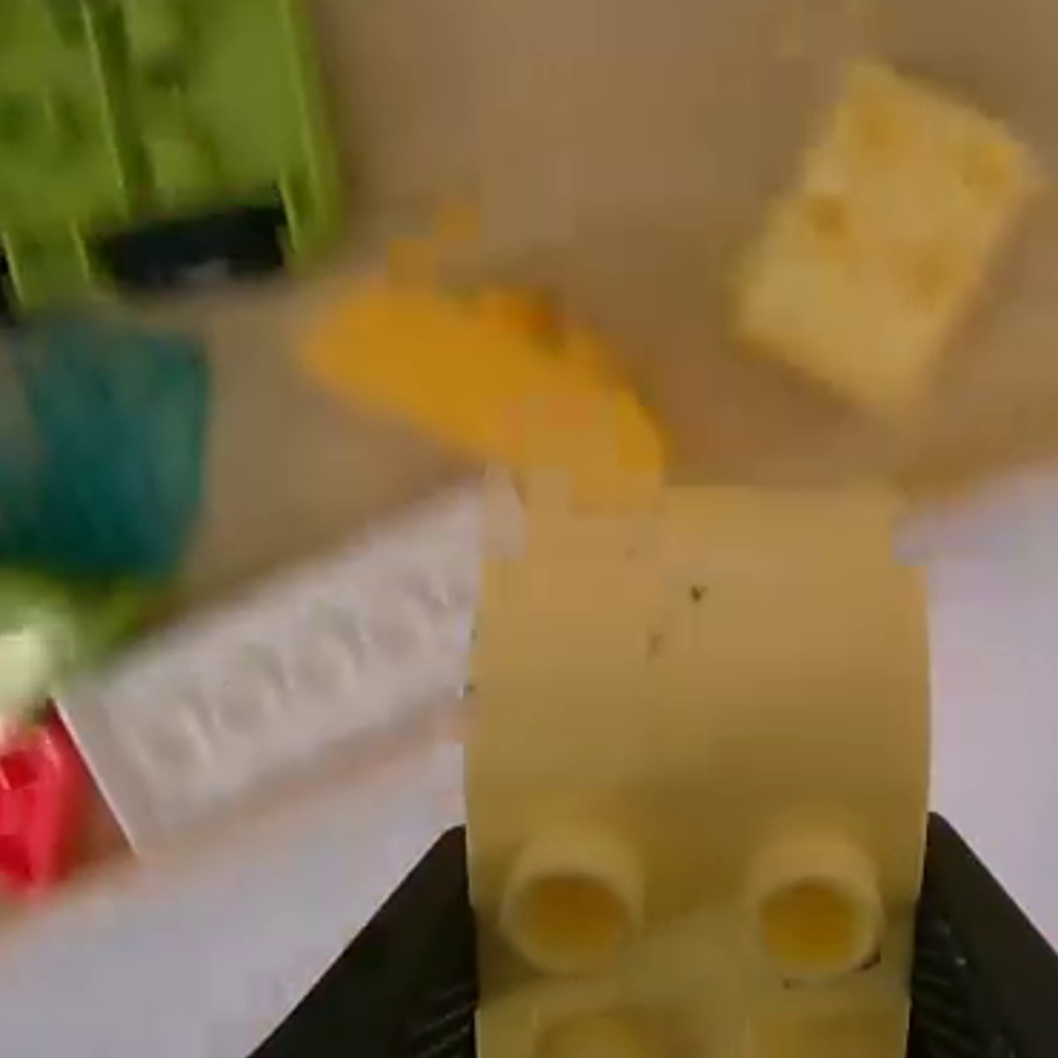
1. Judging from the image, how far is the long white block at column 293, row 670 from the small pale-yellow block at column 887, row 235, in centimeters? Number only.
12.4
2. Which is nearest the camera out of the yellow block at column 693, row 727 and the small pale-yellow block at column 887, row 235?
yellow block
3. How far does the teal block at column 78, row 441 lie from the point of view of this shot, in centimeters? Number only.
19.5
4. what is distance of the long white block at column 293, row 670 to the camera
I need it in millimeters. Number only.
194
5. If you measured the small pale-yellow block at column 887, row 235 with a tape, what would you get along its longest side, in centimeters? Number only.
4.7
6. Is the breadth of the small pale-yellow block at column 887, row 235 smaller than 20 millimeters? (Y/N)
N
